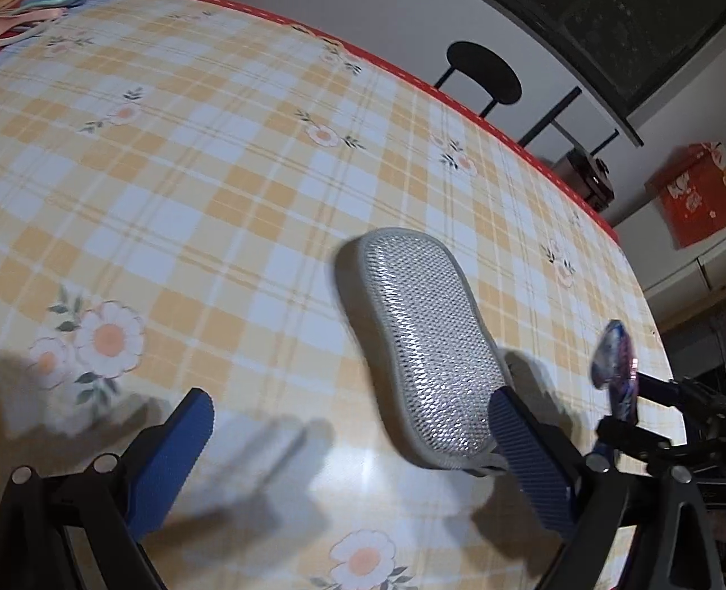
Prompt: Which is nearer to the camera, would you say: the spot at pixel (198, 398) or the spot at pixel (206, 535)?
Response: The spot at pixel (198, 398).

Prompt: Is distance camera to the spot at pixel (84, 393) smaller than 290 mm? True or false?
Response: True.

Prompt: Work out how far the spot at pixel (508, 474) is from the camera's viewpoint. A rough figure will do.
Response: 208 mm.

